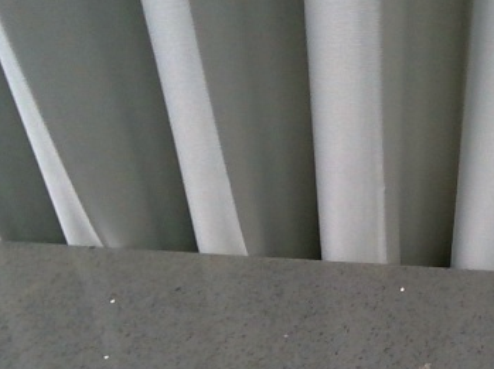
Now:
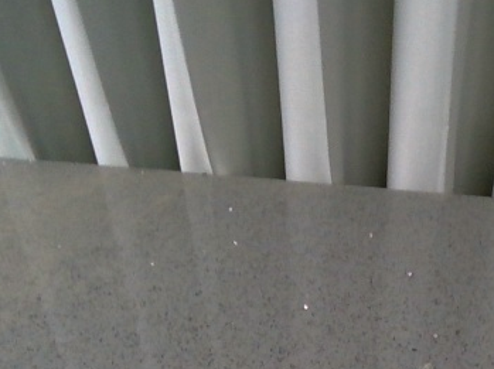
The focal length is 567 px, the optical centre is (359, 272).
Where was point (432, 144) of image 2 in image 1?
[367, 210]
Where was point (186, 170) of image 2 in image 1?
[71, 242]
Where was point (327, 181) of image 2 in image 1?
[242, 253]
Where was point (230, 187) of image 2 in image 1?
[122, 266]
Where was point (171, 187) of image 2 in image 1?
[50, 269]
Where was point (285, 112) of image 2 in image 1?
[182, 174]
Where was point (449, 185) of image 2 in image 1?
[393, 256]
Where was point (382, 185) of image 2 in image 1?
[315, 254]
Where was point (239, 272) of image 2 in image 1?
out of view
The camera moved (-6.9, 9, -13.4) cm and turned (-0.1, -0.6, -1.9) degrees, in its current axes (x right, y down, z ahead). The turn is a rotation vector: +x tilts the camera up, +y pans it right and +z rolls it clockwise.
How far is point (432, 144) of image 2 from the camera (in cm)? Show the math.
Match in image 1: (367, 210)
Lens distortion: small
Corrected for the turn = (367, 210) rotated by (0.1, 0.6, 1.9) degrees = (375, 209)
Parallax in y = 209 - 144 = 65 px
Pixels from centre = 209 - 272 = -63 px
Depth = (focal length * move down - pixels from centre * move ahead) / parallax = (567 * 9 - (-63) * (-13.4)) / 65 = (5103 - 844.2) / 65 = 4258.8 / 65 = 65.5 cm
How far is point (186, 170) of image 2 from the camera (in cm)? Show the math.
Match in image 1: (71, 242)
Lens distortion: small
Corrected for the turn = (71, 242) rotated by (0.1, 0.6, 1.9) degrees = (80, 232)
Parallax in x = 80 - 186 = -106 px
Pixels from centre = 80 - 359 = -279 px
Depth = (focal length * move right - pixels from centre * move ahead) / parallax = (567 * (-6.9) - (-279) * (-13.4)) / (-106) = (-3912.3 - 3738.6) / (-106) = -7650.9 / (-106) = 72.2 cm
